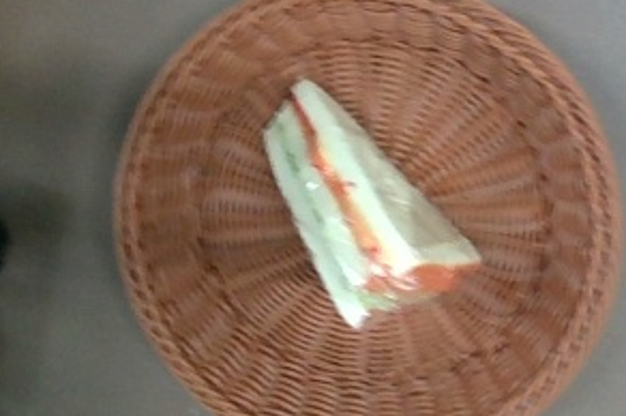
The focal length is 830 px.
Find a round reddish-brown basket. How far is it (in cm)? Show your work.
Pixel: (161, 271)
Edges: (116, 221), (620, 221)
Size in pixels = 620 - 116 = 504 px
Real size ≈ 28.9 cm
Distance from the camera = focal length * real size / size in pixels = 830 * 28.9 / 504 = 47.6 cm
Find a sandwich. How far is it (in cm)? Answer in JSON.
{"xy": [359, 213], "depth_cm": 42.1}
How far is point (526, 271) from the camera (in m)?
0.504
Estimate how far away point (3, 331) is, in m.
0.568
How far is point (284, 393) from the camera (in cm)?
52.3
